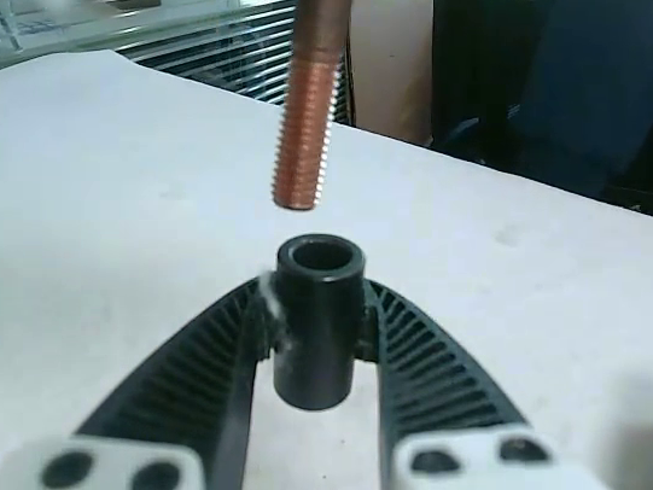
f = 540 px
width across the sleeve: 0.022 m
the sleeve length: 0.042 m
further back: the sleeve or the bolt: the sleeve
